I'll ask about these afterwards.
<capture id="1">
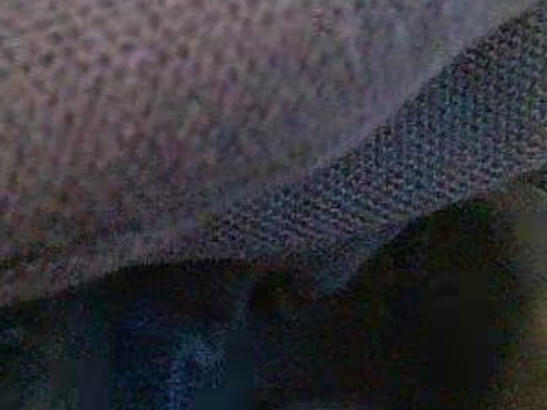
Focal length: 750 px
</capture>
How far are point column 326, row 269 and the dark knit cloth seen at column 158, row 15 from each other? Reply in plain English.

They're about 3.6 cm apart.

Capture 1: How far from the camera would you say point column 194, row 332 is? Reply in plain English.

Somewhere near 8.5 cm.

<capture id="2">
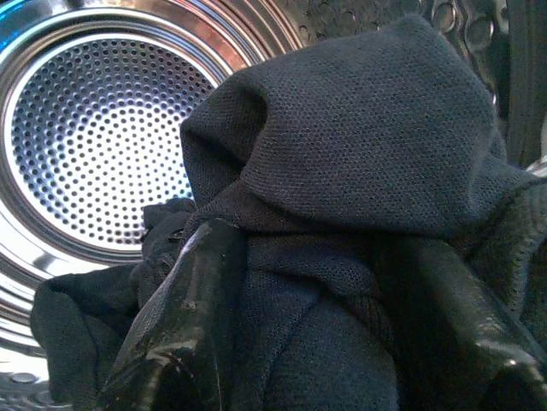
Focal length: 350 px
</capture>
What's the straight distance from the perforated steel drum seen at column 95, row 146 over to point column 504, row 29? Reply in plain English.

Around 48.2 cm.

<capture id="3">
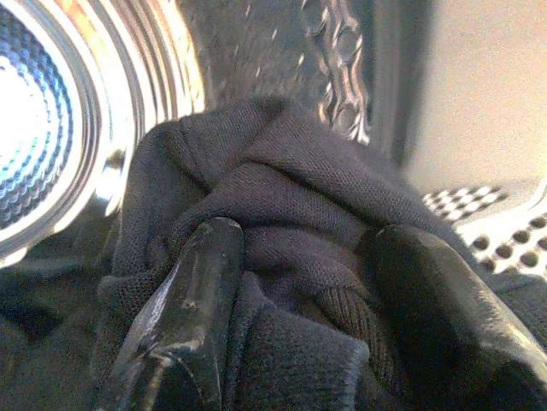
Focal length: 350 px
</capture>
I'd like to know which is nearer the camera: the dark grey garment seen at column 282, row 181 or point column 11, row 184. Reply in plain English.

The closer one is the dark grey garment seen at column 282, row 181.

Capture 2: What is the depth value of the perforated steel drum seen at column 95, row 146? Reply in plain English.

That's 48.3 cm.

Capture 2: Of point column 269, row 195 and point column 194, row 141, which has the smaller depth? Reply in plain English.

Point column 269, row 195 is nearer.

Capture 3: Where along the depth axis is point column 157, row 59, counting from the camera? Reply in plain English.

45.0 cm or so.

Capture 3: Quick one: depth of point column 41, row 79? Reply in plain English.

43.0 cm from the camera.

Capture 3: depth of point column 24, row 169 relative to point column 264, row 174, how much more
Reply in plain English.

Depth difference is 34.2 cm.

